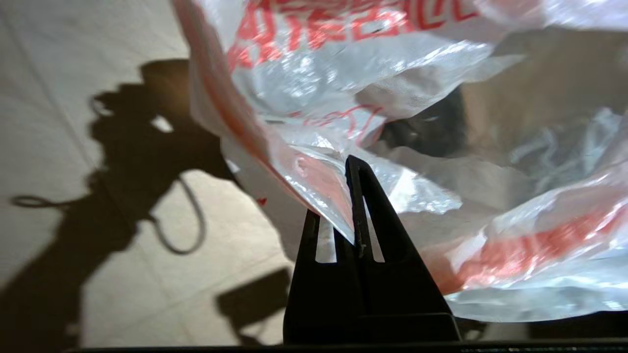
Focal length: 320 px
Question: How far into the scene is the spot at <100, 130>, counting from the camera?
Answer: 487 millimetres.

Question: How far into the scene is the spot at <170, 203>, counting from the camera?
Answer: 540 millimetres.

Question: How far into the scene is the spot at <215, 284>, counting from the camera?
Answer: 596 millimetres.

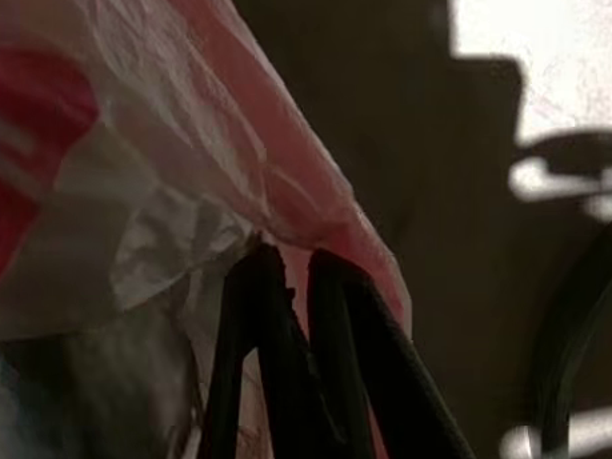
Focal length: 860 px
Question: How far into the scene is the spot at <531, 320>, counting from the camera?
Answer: 350 millimetres.

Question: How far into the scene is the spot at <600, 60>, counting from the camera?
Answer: 323 millimetres.

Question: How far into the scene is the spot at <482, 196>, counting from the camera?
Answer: 338 millimetres.

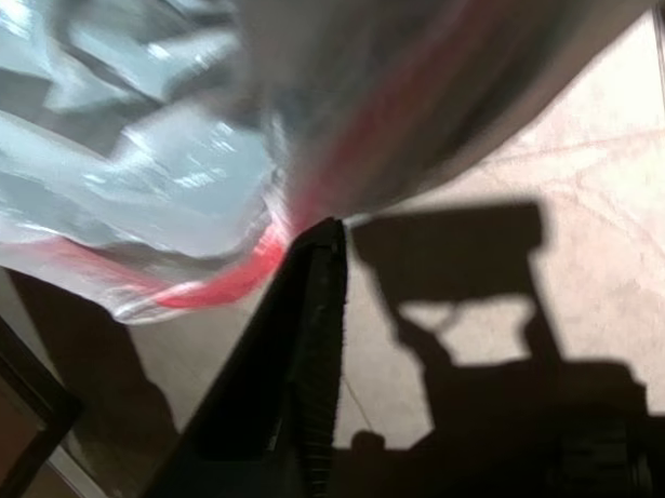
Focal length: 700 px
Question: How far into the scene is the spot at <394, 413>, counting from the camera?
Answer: 643 millimetres.

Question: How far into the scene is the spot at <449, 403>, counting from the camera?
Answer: 616 millimetres.

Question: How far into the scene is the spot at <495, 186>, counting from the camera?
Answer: 480 millimetres.

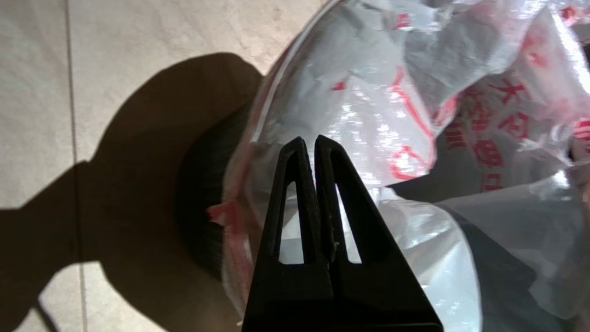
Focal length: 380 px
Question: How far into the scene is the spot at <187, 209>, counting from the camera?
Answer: 385 millimetres.

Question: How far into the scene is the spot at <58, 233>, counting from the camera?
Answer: 335 millimetres.

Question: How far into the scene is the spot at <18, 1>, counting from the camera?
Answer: 329 millimetres.

